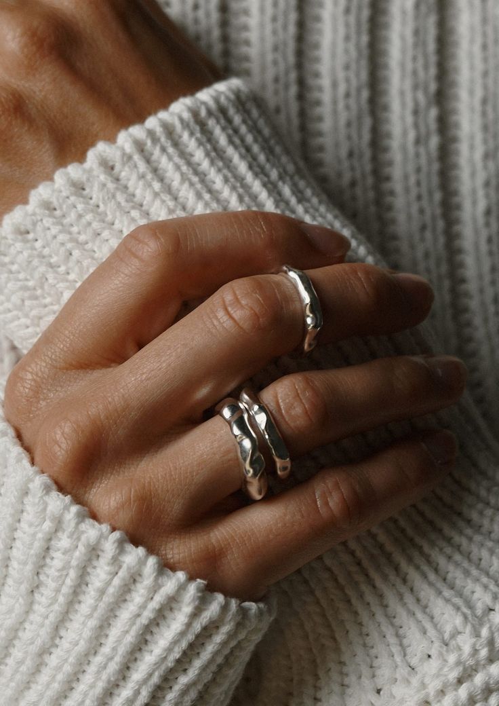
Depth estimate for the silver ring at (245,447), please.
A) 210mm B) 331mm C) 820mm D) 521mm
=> A)
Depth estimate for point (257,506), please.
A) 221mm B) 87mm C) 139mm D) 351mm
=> A)
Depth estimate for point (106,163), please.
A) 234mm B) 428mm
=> A)
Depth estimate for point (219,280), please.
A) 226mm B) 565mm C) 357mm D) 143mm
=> A)
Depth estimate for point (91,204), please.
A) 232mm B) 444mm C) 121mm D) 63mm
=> A)
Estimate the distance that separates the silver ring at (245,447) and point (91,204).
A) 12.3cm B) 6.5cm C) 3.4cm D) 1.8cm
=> B)
